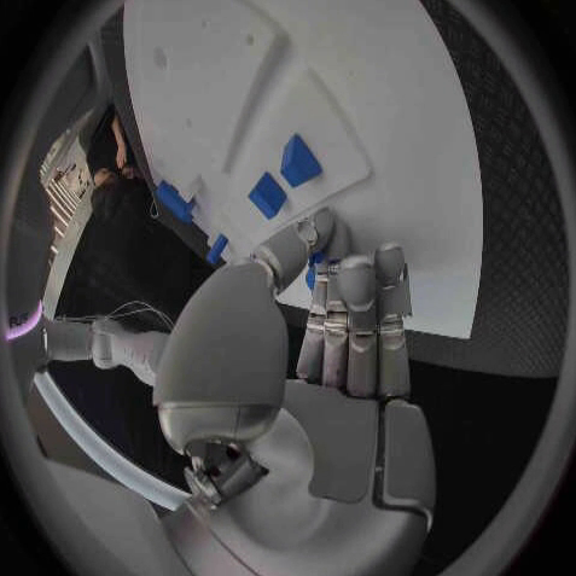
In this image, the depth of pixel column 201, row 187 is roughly 17.5 centimeters.
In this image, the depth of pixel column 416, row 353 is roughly 20.1 centimeters.
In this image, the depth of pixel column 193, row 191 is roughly 17.9 centimeters.
